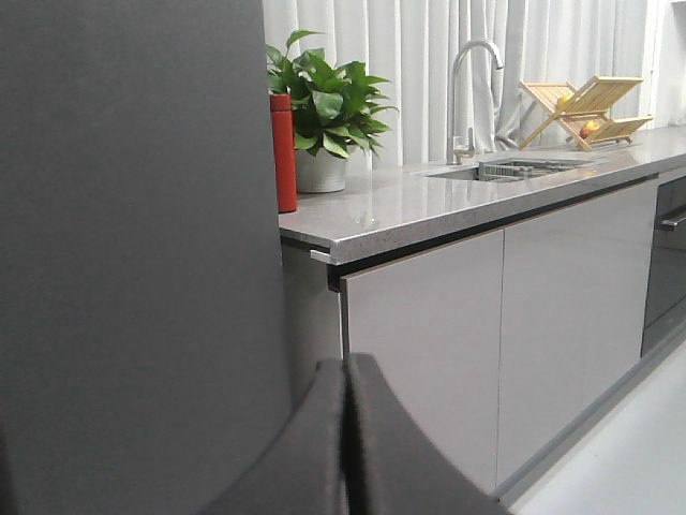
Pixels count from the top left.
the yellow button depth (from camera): Can't see any yellow button.
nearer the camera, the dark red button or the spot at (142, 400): Not in frame.
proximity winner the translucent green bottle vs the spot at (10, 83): Not in the image.
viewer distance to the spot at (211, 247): 70.3 centimetres.
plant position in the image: (327, 108)
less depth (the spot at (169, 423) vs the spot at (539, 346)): The spot at (169, 423).
